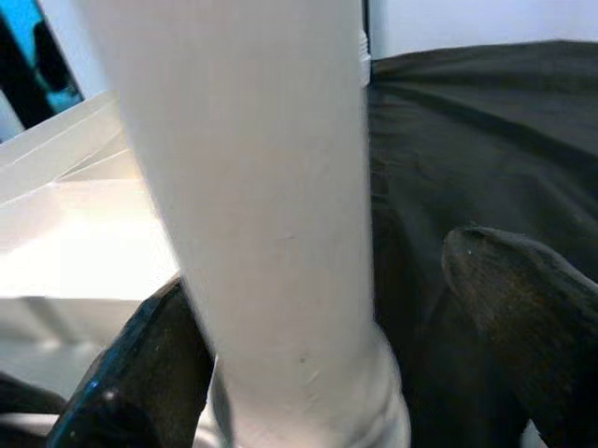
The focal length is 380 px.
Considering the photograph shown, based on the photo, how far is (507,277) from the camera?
0.075m

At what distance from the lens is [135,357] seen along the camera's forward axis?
6.2cm

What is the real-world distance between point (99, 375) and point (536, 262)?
0.081 m

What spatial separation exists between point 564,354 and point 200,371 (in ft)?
0.217

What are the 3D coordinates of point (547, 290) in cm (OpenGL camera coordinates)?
(4.4, -1.2, -6.7)

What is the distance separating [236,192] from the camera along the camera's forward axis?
0.054 m

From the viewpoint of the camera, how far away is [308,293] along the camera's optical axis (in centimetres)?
6.1

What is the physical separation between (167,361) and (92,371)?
0.47 inches

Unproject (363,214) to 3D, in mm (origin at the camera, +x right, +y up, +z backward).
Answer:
(11, 1, -62)

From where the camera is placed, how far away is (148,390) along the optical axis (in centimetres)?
6.3

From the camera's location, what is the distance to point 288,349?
66 millimetres

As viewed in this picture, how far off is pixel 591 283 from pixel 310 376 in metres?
0.054

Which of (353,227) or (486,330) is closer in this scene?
(353,227)

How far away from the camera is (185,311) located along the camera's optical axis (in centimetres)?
7.2

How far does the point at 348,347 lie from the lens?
6.9 cm

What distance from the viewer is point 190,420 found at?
0.073m

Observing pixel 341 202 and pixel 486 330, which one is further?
pixel 486 330

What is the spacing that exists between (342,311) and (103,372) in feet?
0.132

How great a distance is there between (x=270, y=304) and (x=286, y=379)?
1.8 cm

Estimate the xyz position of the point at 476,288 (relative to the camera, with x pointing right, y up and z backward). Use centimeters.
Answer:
(4.0, -1.5, -8.4)
